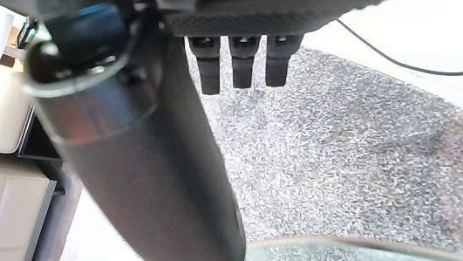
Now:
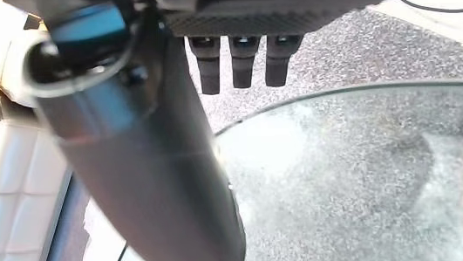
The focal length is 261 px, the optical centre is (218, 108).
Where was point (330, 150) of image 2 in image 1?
[322, 206]
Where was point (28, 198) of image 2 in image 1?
out of view
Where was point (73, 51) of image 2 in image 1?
on the gripper
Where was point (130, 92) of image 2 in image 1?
on the gripper
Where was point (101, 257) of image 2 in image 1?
out of view
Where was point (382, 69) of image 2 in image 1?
[368, 123]
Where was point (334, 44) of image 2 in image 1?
[319, 95]
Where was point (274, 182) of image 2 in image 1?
[264, 239]
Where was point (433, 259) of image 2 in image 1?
out of view
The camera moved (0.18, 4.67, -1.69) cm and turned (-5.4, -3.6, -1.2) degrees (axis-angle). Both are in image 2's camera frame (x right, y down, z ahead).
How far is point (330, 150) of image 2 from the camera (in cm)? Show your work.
In image 1: (322, 206)
Lens distortion: small
Corrected for the turn = (322, 206) rotated by (5.4, 3.6, 1.2) degrees = (336, 183)
Disparity in y = 183 - 150 = 33 px
Pixels from centre = 183 - 108 = 75 px
Depth = (focal length * move down - pixels from centre * move ahead) / disparity = (261 * 4.67 - 75 * (-1.69)) / 33 = (1218.87 - (-126.75)) / 33 = 1345.62 / 33 = 40.8 cm
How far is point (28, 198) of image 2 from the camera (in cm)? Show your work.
In image 1: out of view, so can't triangulate
Depth by eye ~ 87.2 cm
